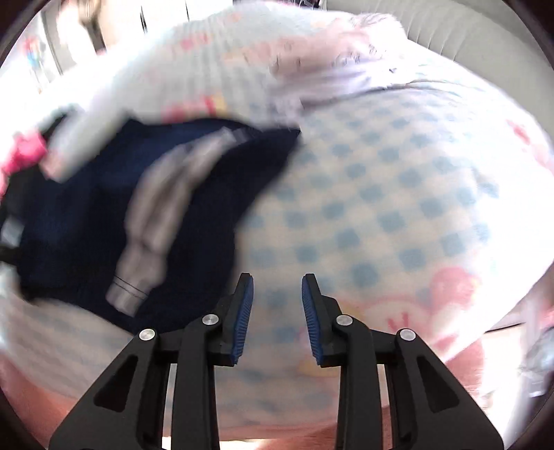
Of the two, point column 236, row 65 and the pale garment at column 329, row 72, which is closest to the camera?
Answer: pale garment at column 329, row 72
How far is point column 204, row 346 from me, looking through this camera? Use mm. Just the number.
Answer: 64
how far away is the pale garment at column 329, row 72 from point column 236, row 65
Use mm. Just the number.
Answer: 265
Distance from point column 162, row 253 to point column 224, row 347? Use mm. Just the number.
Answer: 100
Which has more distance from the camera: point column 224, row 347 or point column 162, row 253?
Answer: point column 162, row 253
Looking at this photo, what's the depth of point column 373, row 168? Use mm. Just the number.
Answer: 159
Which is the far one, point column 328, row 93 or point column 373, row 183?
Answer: point column 328, row 93
